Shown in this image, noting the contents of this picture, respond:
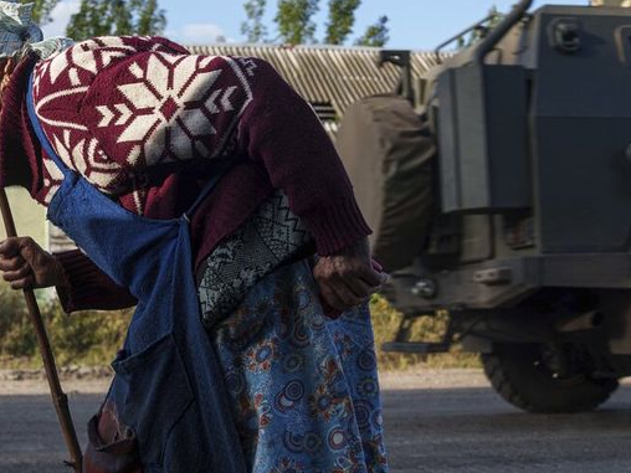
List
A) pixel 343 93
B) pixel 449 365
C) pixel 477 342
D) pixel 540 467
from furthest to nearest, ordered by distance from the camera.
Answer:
pixel 343 93 > pixel 449 365 > pixel 477 342 > pixel 540 467

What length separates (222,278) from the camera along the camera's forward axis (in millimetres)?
2610

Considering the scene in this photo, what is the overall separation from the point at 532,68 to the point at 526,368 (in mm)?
2495

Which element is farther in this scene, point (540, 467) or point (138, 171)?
point (540, 467)

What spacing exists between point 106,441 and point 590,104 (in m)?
5.91

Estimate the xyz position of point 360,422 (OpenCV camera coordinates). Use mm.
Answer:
(94, 390, 2789)

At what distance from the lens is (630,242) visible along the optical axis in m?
7.97

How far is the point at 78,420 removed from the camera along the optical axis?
9253 millimetres

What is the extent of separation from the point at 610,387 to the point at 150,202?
7.65 metres

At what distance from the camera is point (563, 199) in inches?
312

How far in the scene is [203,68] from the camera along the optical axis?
102 inches

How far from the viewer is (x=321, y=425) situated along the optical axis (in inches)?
104

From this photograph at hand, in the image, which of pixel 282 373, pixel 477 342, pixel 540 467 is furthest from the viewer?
pixel 477 342

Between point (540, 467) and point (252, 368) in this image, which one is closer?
point (252, 368)

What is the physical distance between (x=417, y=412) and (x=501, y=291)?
6.81ft

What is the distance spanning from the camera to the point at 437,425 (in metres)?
8.95

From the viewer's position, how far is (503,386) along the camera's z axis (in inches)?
377

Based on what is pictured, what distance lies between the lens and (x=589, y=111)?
8.03 metres

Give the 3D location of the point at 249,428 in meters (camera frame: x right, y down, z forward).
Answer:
(-0.13, 0.38, 2.62)

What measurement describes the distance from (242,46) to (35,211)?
862 centimetres

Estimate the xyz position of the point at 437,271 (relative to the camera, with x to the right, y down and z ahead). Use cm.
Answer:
(80, 23, 880)

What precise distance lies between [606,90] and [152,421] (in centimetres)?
605
